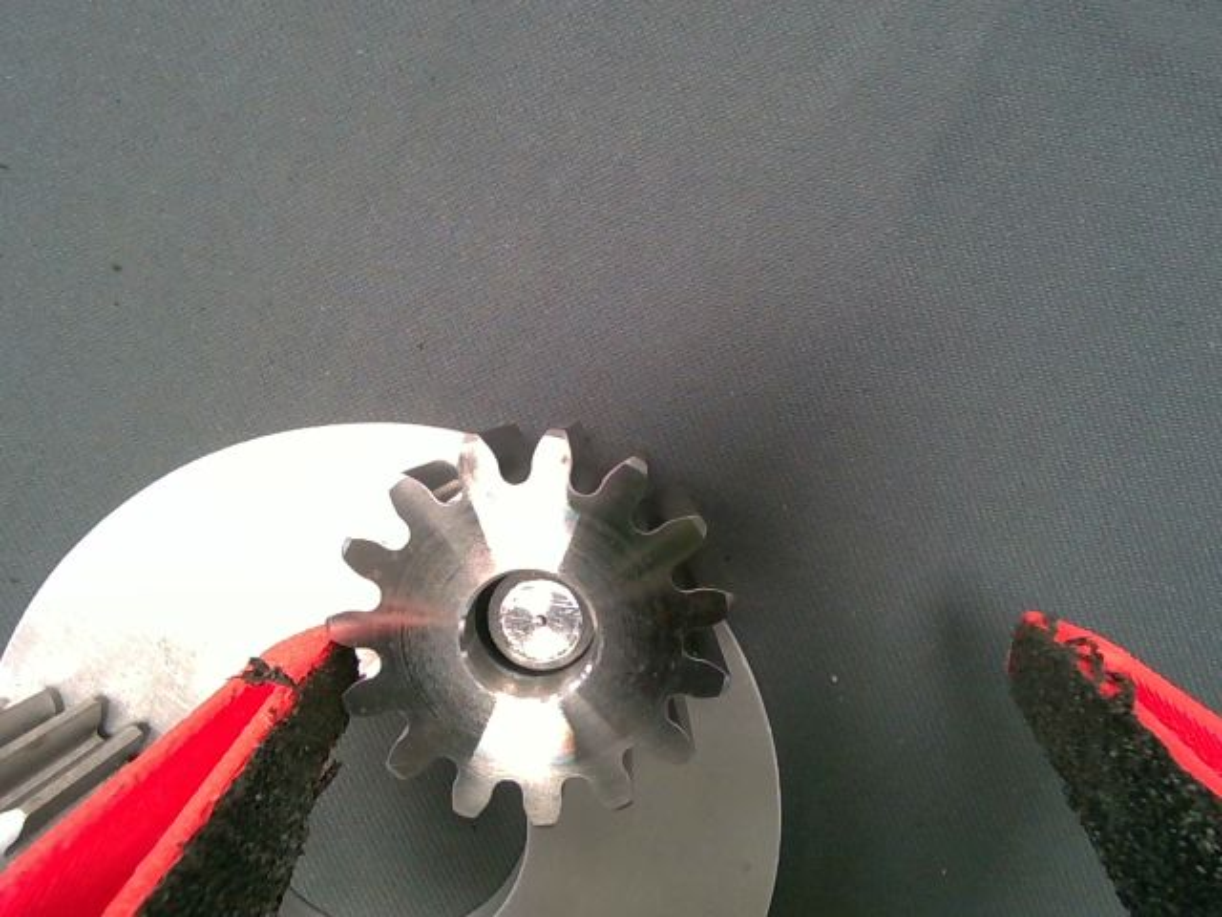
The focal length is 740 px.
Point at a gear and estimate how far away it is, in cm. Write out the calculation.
Position in the image: (531, 629)
Edges: (333, 617), (712, 635)
Apparent size = √((712 − 333)² + (635 − 617)²) = 379 px
True size ≈ 4.5 cm
Distance = focal length × true size ÷ apparent size = 740 × 4.5 ÷ 379 = 8.8 cm
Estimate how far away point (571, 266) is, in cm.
12.6
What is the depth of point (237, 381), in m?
0.126
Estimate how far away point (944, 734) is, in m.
0.134
